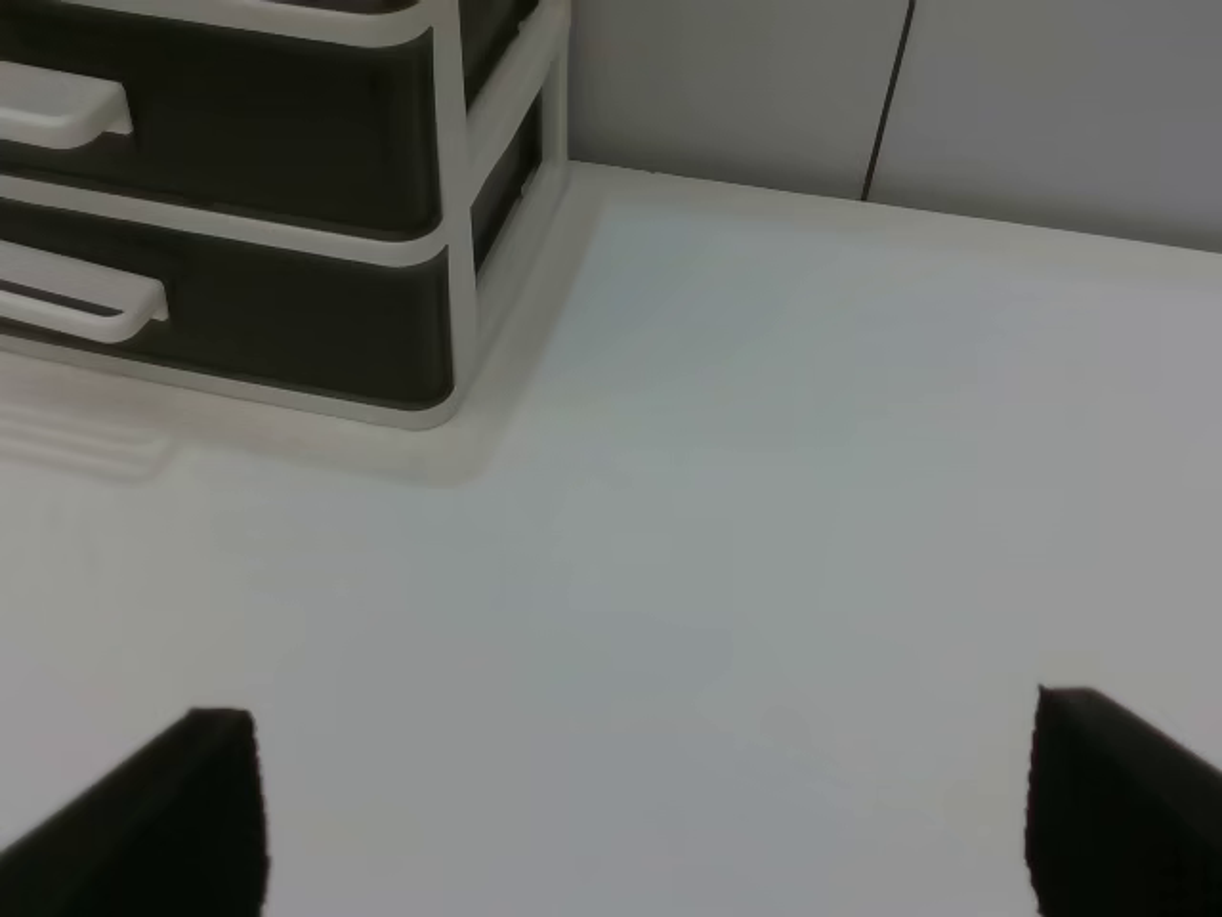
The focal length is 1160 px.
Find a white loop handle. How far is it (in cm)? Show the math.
Pixel: (62, 295)
Opposite edges: (70, 333), (87, 263)
Apparent size = √((87 − 70)² + (333 − 263)²) = 72 px
Physical size ≈ 3.0 cm
Depth = focal length × physical size / apparent size = 1160 × 3.0 / 72 = 48.3 cm
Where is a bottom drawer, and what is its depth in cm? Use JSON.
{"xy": [270, 316], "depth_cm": 47.8}
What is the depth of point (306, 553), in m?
0.465
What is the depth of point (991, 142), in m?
0.641
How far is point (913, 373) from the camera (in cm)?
55.5
